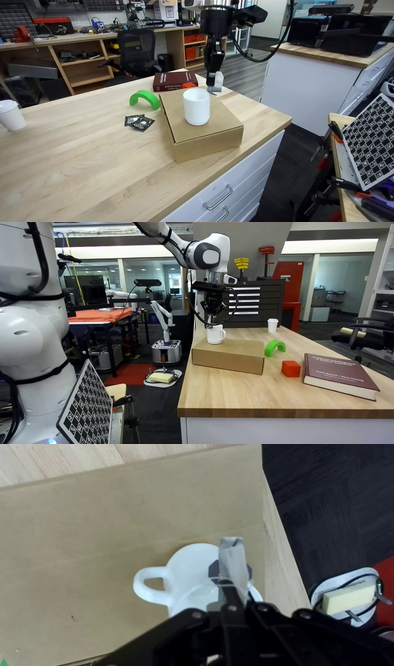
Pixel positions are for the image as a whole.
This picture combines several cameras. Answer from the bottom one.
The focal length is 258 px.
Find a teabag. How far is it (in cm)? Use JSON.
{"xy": [232, 558], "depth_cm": 16.0}
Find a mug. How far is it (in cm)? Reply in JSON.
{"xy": [192, 558], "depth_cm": 23.6}
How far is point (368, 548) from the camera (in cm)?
149.0
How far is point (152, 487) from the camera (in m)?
0.24
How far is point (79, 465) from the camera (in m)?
0.30
